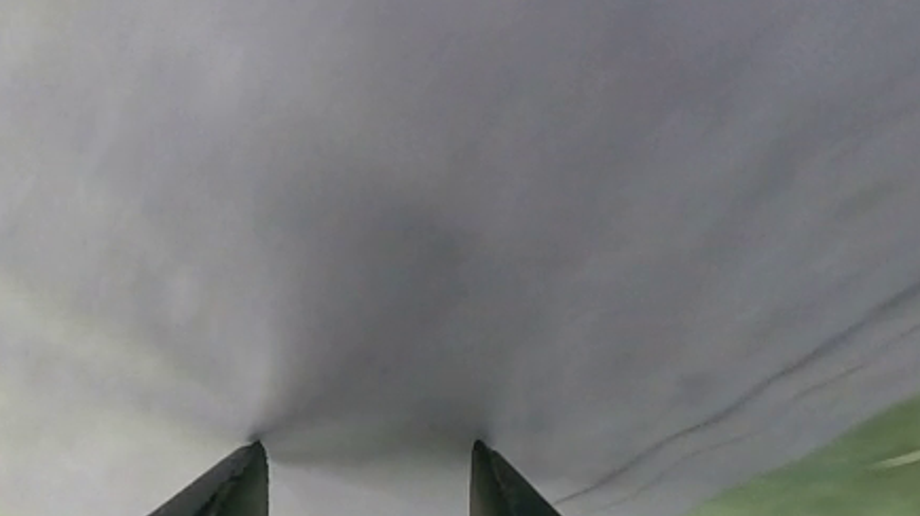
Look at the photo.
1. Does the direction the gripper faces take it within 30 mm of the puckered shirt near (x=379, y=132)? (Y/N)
N
